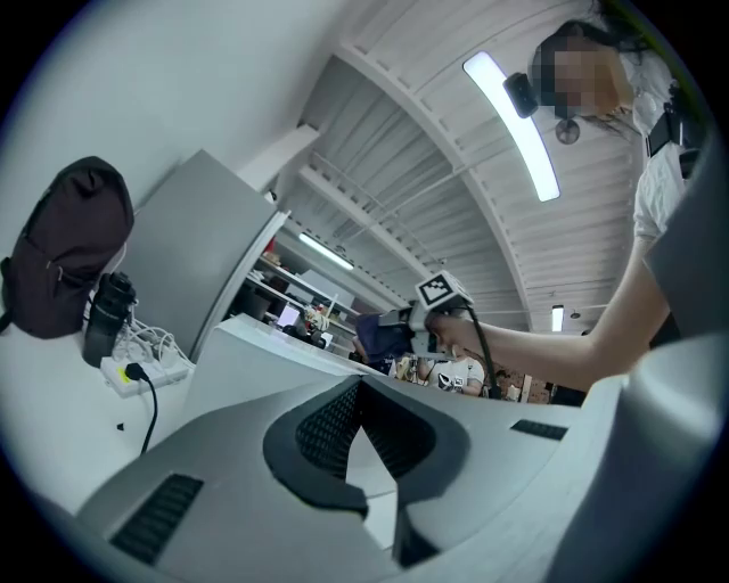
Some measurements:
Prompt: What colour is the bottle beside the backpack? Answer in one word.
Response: Black

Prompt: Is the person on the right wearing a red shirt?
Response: No, the shirt is white.

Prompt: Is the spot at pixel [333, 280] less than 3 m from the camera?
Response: No

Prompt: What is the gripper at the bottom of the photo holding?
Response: The gripper isn't holding anything.

